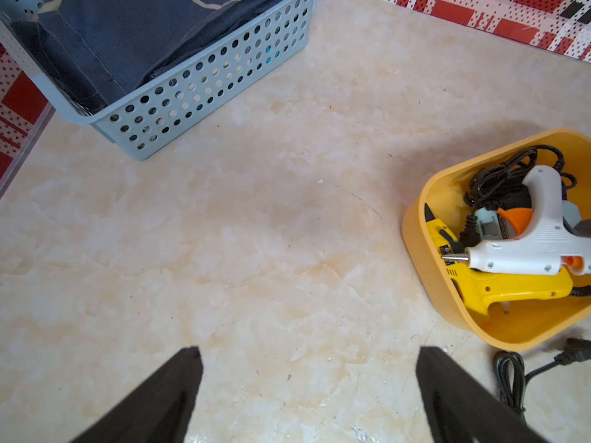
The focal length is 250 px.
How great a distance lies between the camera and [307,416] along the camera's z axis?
241 mm

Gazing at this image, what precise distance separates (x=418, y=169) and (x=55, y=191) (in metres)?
0.418

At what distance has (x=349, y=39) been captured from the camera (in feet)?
1.189

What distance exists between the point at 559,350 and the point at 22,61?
592 mm

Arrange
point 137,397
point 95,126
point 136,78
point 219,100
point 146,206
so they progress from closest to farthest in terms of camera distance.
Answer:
point 137,397, point 95,126, point 136,78, point 146,206, point 219,100

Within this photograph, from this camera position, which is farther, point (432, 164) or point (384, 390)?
point (432, 164)

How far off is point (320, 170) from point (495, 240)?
0.195 meters

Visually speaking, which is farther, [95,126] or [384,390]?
[384,390]

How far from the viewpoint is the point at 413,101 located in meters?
0.341

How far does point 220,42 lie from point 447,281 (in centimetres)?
29.7

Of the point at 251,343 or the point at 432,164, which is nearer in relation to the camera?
the point at 251,343

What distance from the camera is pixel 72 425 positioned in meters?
0.231

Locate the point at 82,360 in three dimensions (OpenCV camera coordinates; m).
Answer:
(-0.196, 0.121, 0.244)

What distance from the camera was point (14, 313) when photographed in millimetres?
251

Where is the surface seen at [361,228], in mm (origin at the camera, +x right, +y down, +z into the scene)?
(78, 8, 291)

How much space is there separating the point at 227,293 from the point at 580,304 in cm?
33.8

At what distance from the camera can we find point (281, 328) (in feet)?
0.851

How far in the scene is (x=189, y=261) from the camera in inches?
10.69

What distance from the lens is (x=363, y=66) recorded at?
1.152ft

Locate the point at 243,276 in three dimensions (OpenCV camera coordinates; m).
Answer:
(-0.054, 0.055, 0.271)

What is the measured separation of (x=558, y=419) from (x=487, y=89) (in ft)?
1.289

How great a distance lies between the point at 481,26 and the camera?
41.3 cm

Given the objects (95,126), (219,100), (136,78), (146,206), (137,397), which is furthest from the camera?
(219,100)
